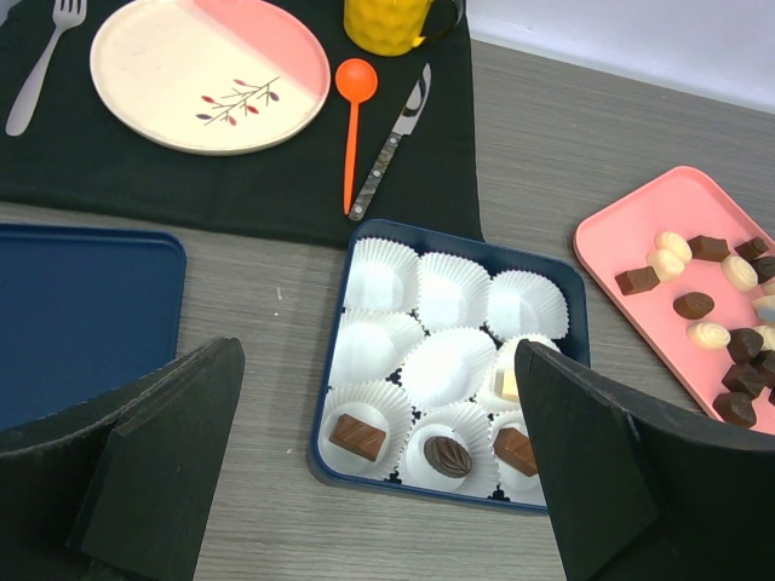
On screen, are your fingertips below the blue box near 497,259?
yes
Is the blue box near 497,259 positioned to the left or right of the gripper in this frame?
right
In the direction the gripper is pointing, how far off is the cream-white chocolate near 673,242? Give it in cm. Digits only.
24.7
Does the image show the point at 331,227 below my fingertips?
no
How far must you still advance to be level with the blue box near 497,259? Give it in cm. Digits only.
18.0
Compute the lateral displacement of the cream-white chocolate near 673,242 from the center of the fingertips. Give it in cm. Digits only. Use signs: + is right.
28.3
